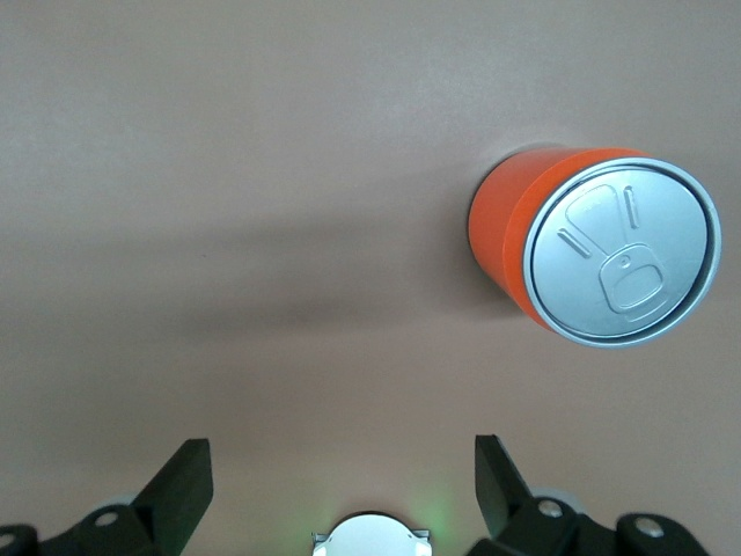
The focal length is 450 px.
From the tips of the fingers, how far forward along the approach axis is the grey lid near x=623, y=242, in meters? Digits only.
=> 0.214
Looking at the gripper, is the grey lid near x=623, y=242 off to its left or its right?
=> right
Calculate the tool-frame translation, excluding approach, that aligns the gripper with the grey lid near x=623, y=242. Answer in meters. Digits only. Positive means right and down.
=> [0.221, -0.066]
